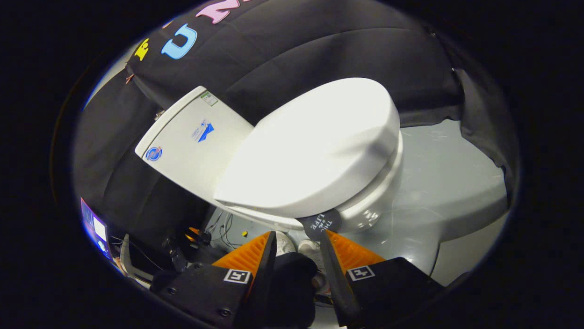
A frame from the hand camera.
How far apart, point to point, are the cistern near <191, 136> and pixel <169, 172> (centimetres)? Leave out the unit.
13.8
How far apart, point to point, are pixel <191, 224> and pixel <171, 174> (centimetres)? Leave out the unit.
96.9
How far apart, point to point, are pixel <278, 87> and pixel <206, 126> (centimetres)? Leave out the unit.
39.4
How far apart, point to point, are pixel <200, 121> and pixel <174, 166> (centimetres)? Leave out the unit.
17.9
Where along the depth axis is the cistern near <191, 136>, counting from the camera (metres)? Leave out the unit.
0.380
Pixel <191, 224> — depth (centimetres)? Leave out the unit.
97.0
